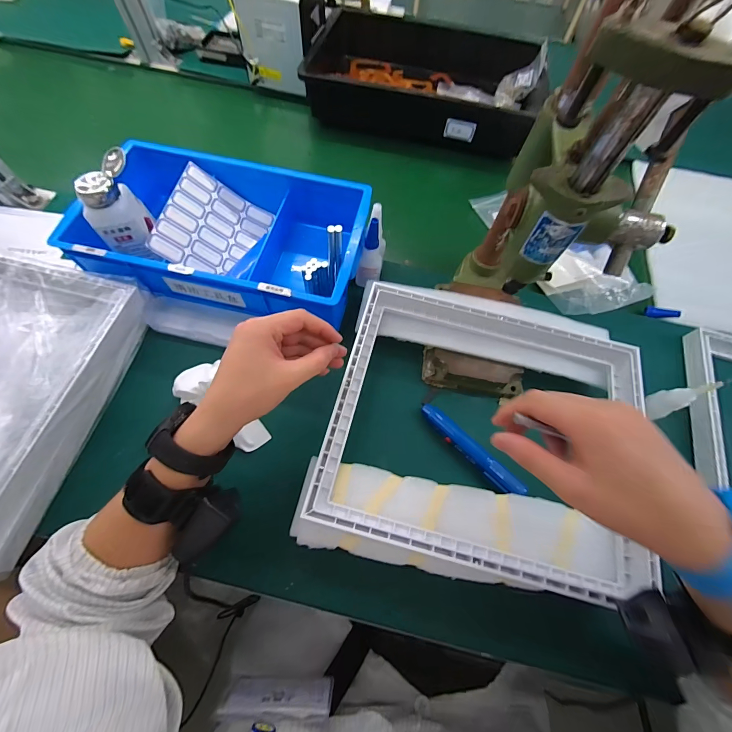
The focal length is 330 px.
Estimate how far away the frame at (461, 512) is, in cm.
36.0
